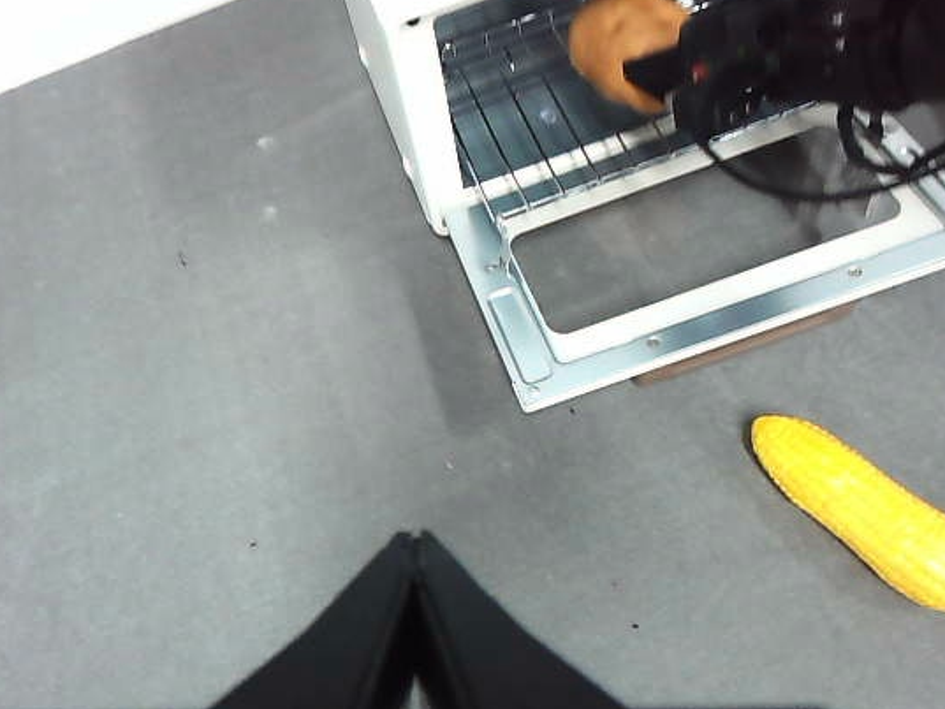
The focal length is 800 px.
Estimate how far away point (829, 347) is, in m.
0.491
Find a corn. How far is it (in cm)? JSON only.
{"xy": [910, 540], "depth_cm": 39.5}
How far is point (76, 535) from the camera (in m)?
0.526
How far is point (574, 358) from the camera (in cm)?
46.5
